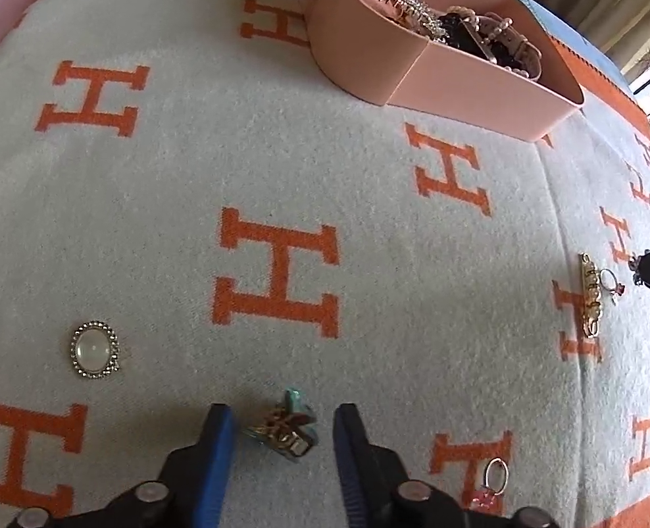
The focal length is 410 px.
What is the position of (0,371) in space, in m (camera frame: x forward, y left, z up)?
(0.100, 0.108, -0.034)

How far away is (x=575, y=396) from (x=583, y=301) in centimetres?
5.7

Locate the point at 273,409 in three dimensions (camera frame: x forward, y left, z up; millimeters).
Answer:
(128, 17, -49)

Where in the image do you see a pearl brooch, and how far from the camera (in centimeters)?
(93,350), 11.4 centimeters

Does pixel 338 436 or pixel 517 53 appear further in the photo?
pixel 517 53

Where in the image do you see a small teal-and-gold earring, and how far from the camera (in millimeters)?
(286,432), 122 millimeters

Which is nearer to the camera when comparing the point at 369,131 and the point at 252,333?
the point at 252,333

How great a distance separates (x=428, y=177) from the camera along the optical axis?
18.9cm

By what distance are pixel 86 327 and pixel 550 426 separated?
20.7 cm

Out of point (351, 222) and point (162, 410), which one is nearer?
point (162, 410)

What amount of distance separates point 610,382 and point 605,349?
21 millimetres

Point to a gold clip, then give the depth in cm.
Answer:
(590, 296), 20.6 cm

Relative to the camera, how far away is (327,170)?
170 mm

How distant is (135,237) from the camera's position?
13.2cm

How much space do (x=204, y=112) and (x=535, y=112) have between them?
0.609 ft

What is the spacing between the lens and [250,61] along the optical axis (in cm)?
18.0

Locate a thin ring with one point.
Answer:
(497, 474)

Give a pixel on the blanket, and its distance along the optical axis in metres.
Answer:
(296,155), 0.167 metres

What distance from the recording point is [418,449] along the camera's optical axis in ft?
0.461

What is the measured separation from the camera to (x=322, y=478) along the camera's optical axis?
0.411 ft

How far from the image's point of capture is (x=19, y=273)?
0.113 m

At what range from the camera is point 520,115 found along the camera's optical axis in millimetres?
210
